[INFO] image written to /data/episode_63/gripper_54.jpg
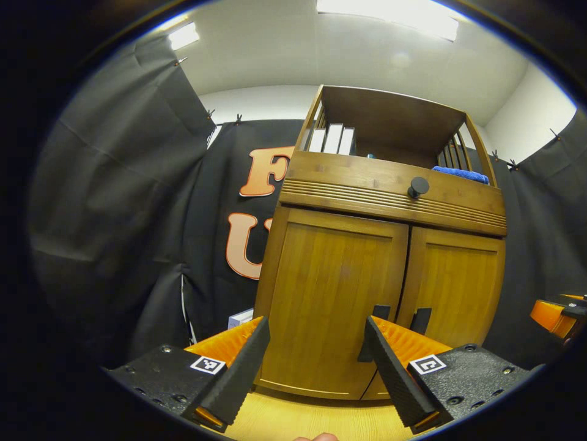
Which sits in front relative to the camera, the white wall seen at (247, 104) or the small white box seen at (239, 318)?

The small white box

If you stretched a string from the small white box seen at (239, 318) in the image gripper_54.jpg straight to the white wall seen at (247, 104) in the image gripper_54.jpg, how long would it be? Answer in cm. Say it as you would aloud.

Two hundred nineteen centimetres

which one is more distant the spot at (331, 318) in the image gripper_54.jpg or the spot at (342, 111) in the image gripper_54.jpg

The spot at (342, 111) in the image gripper_54.jpg

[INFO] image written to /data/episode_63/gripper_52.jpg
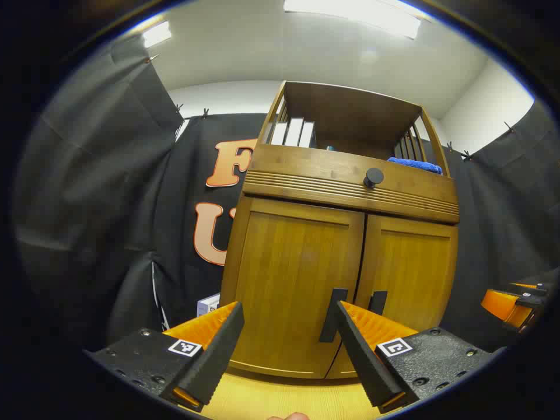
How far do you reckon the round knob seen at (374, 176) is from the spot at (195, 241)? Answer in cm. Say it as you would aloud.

Eighty-two centimetres

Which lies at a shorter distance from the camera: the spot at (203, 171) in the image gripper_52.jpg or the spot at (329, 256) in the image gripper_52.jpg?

The spot at (329, 256) in the image gripper_52.jpg

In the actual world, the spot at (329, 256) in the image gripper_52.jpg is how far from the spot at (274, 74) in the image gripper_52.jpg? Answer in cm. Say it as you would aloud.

Two hundred twenty-seven centimetres

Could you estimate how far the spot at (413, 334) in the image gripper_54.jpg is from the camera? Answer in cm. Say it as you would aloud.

Ten centimetres

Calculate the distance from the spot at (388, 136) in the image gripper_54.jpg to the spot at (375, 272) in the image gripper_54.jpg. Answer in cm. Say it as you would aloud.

Seventy-five centimetres

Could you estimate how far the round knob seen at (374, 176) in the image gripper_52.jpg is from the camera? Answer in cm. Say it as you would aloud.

Thirty-five centimetres

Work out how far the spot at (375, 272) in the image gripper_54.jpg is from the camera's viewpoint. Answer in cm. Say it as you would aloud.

Thirty-four centimetres

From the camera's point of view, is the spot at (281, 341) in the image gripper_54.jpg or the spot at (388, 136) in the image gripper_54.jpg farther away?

The spot at (388, 136) in the image gripper_54.jpg

